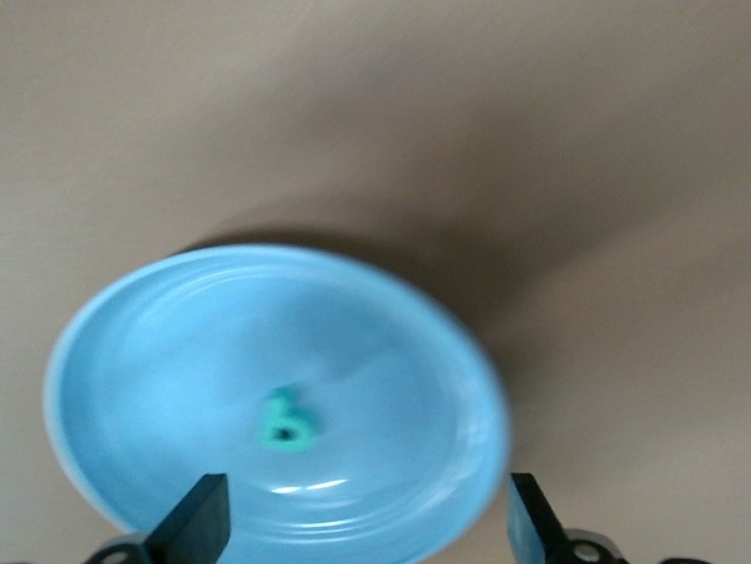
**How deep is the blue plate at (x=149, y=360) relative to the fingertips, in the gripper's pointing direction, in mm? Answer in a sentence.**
Only counting the approach direction, the blue plate at (x=149, y=360) is forward of the fingertip plane by 48 millimetres.

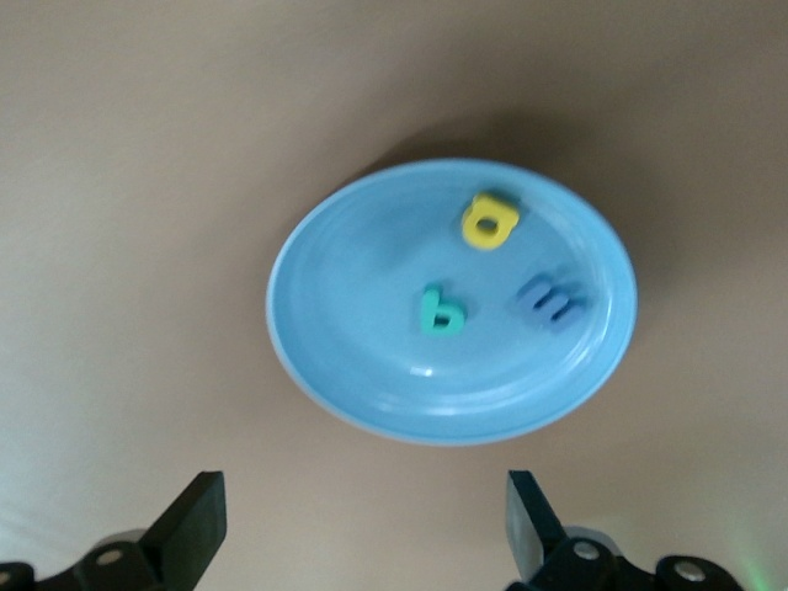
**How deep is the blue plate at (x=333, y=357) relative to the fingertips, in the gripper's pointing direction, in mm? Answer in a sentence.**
Only counting the approach direction, the blue plate at (x=333, y=357) is forward of the fingertip plane by 131 millimetres.

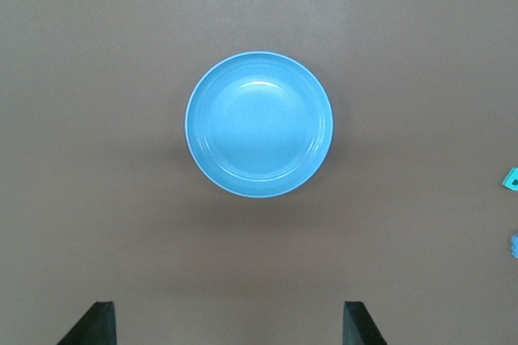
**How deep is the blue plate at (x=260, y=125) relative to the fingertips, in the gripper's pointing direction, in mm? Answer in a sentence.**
Only counting the approach direction, the blue plate at (x=260, y=125) is forward of the fingertip plane by 379 millimetres.

